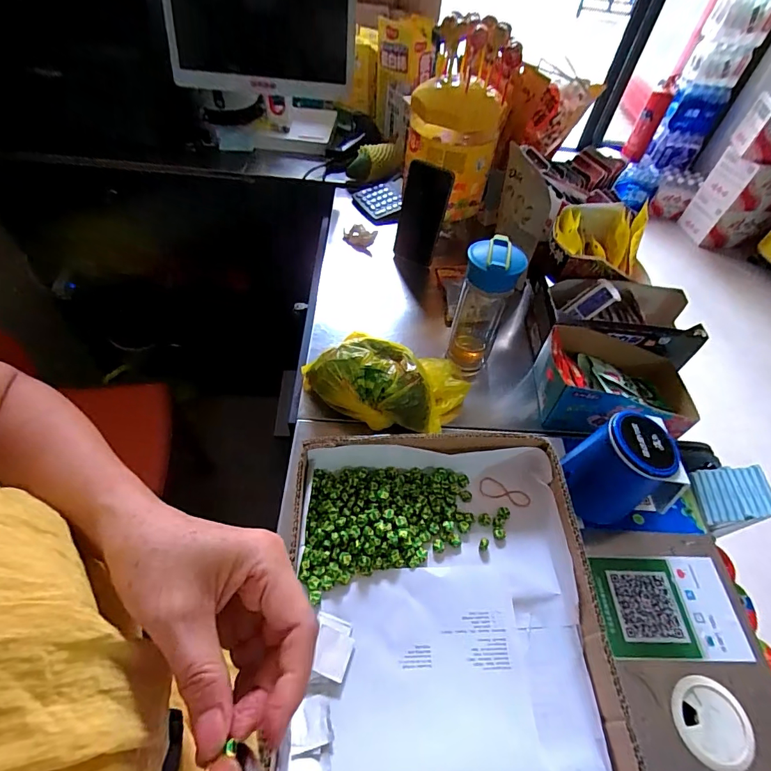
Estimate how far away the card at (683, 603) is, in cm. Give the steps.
Edge pixels: (589, 558), (755, 661)
Actual size ≈ 20.3 cm
Apparent size = √((755 − 589)² + (661 − 558)²) = 195 px
Focal length ≈ 430 px
Distance = focal length × actual size / apparent size = 430 × 20.3 / 195 = 44.8 cm
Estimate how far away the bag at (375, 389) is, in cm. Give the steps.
Edge pixels: (305, 365), (458, 414)
Actual size ≈ 20.3 cm
Apparent size = √((458 − 305)² + (414 − 365)²) = 161 px
Distance = focal length × actual size / apparent size = 430 × 20.3 / 161 = 54.2 cm
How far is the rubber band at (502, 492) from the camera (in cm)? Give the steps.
Edge pixels: (479, 484), (530, 502)
Actual size ≈ 6.3 cm
Apparent size = √((530 − 479)² + (502 − 484)²) = 54 px
Distance = focal length × actual size / apparent size = 430 × 6.3 / 54 = 50.2 cm
